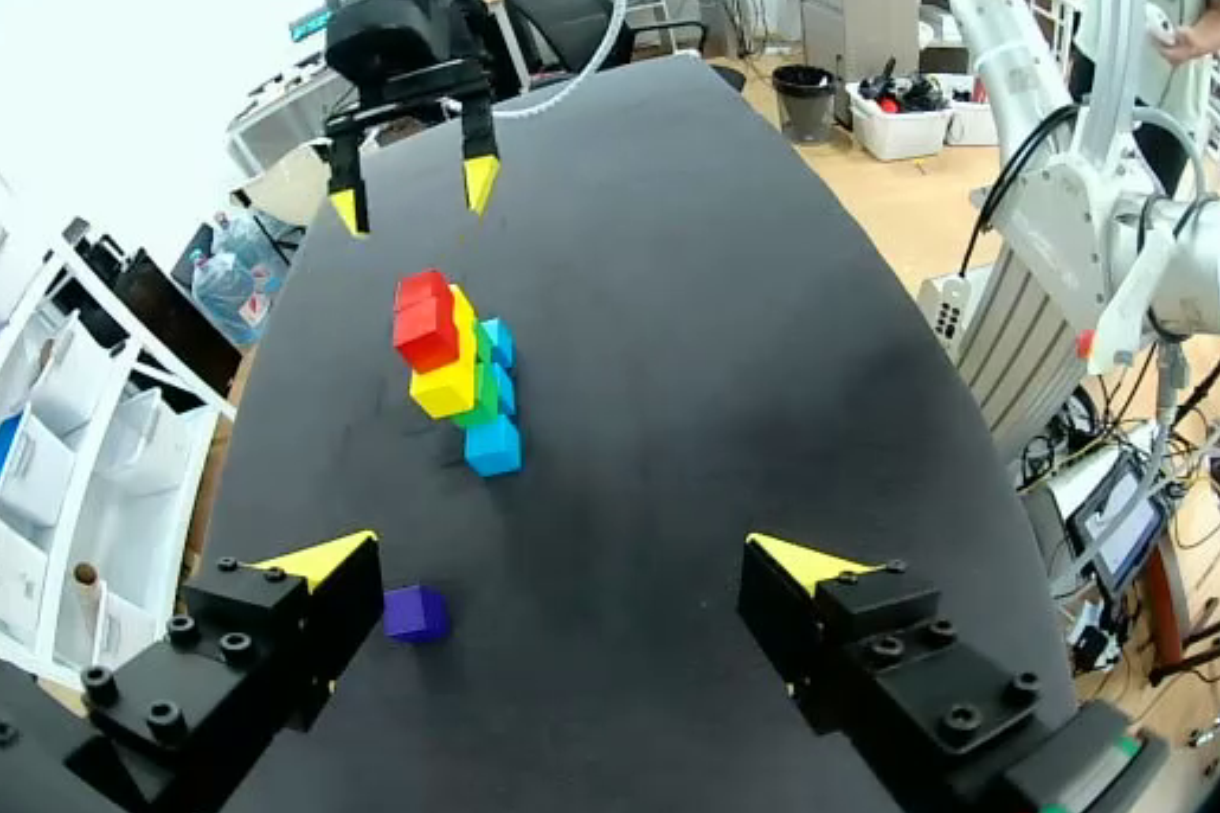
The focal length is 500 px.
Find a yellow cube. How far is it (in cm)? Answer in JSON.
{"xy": [444, 389], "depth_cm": 29.9}
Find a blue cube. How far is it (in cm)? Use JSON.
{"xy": [491, 449], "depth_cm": 32.9}
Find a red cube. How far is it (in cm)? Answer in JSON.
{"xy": [427, 342], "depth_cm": 29.0}
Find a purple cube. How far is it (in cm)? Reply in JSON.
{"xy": [418, 619], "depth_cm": 26.7}
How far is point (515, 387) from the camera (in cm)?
39.5
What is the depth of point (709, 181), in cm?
48.8
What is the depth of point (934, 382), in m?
0.283
